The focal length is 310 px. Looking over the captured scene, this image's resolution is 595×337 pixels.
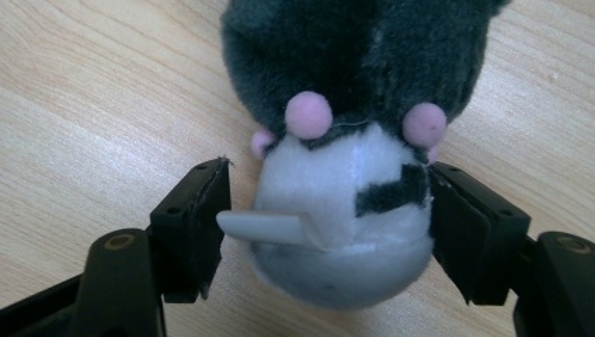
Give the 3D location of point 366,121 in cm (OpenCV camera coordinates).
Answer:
(1.6, -1.1, 7.1)

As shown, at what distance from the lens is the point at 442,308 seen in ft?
0.400

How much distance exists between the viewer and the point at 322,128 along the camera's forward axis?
0.231ft

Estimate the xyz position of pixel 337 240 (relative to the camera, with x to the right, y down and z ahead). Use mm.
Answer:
(10, 17, 72)

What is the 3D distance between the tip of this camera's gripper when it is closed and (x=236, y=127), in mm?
39

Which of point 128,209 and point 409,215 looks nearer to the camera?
point 409,215

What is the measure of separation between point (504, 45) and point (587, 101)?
38 millimetres

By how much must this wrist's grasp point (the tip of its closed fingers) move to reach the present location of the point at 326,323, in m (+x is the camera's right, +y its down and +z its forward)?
(0.003, 0.056, 0.010)

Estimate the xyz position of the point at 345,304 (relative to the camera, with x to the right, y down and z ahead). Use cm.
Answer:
(1.3, 3.6, 8.1)

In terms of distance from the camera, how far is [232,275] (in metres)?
0.121

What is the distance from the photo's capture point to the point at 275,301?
122 millimetres

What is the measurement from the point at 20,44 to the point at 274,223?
0.404 ft

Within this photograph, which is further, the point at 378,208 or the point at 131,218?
the point at 131,218

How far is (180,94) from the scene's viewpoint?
115 mm

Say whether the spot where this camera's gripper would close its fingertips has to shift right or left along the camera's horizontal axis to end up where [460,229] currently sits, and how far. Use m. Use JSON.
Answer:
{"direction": "right", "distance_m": 0.031}

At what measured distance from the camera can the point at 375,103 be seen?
70 mm

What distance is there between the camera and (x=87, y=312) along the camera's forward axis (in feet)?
0.157

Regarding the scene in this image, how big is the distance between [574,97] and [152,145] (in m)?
0.160

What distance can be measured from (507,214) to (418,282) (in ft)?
0.216

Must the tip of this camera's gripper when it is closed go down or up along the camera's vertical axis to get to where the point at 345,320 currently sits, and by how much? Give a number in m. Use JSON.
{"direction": "down", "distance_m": 0.055}

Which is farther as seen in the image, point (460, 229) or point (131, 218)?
point (131, 218)

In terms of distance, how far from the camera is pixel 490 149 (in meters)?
0.116

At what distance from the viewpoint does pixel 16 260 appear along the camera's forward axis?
0.121 m

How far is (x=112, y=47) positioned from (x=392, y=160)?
109mm
